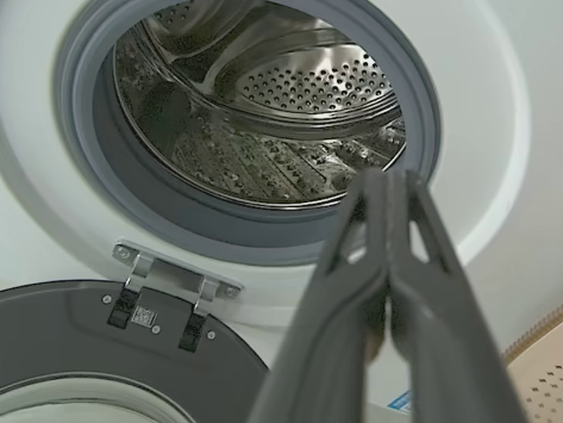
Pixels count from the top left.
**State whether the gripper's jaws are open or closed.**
The gripper's jaws are closed, with their tips together.

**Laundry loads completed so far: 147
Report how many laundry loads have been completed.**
147 loads

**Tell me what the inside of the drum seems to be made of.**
It seems to be made of shiny perforated metal, likely stainless steel.

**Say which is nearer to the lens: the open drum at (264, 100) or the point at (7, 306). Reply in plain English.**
The closer one is the point at (7, 306).

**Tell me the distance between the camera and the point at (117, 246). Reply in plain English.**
About 0.669m from the camera.

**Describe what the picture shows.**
A dark grey gripper points toward a white front-loading washing machine whose round door hangs open, with part of a light-coloured perforated basket at the lower right.

